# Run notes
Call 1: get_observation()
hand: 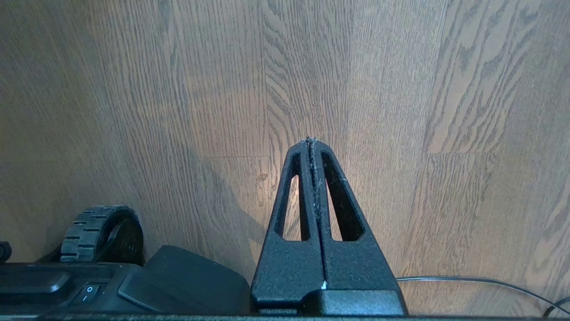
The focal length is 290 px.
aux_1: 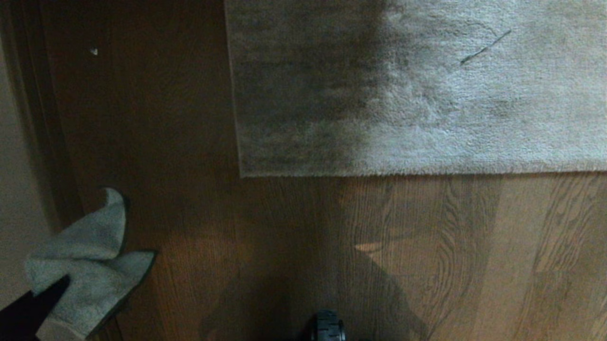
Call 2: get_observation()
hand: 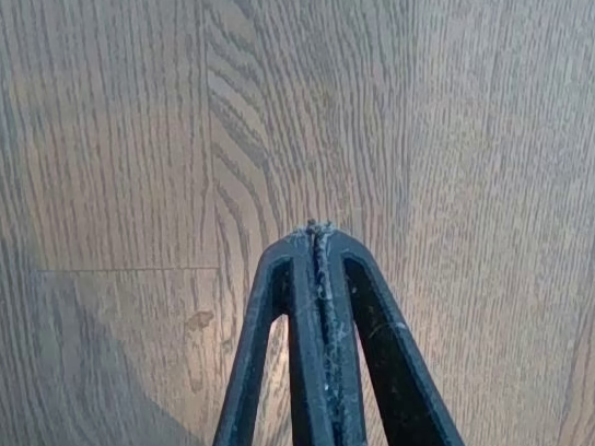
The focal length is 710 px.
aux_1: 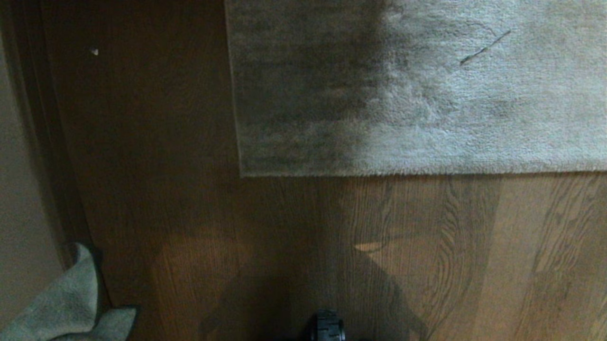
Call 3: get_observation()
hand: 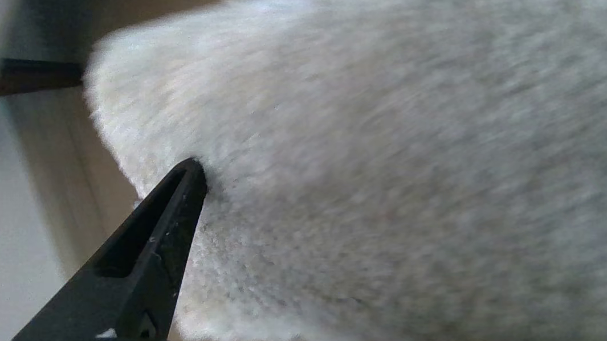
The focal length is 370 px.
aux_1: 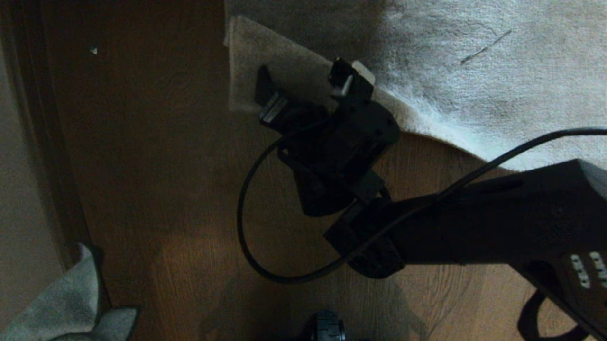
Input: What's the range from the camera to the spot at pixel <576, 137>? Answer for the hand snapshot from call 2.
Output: About 0.449 meters.
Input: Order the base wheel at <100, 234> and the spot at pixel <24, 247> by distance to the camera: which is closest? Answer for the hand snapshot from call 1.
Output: The base wheel at <100, 234>, it seems.
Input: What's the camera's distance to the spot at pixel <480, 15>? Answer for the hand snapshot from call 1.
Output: Looks like 0.385 meters.
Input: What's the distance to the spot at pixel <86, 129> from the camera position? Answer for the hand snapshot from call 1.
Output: Roughly 0.464 meters.
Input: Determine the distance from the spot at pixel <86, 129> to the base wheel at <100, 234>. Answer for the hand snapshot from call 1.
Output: 0.172 meters or so.
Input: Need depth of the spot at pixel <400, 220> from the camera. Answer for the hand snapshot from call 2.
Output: Approximately 0.464 meters.
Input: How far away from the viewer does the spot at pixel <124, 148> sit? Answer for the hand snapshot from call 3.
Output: The spot at pixel <124, 148> sits about 0.124 meters away.
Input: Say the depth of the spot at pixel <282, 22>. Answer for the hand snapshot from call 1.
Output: Looks like 0.394 meters.
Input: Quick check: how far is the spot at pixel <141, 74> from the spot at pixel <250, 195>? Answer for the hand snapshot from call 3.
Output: The distance is about 0.052 meters.
